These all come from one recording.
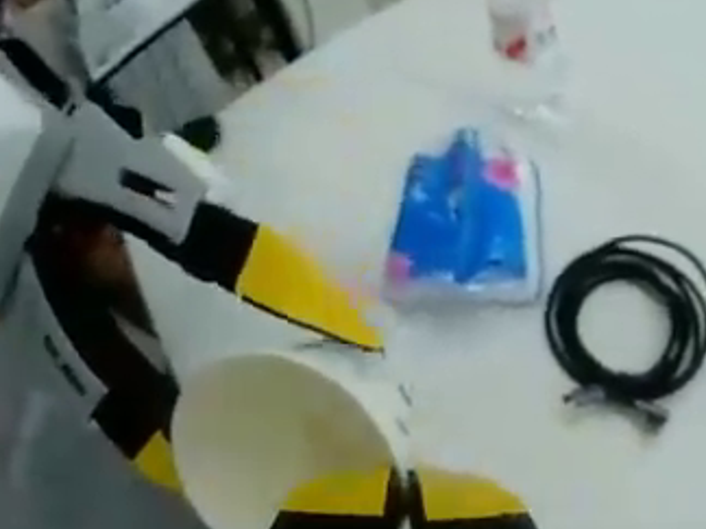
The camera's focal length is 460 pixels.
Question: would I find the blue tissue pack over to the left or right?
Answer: Right.

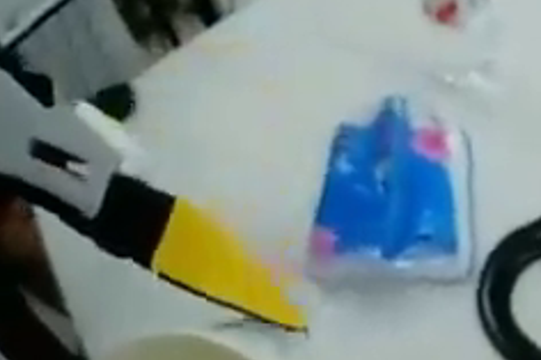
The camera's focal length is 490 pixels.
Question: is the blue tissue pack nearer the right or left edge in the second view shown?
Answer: Right.

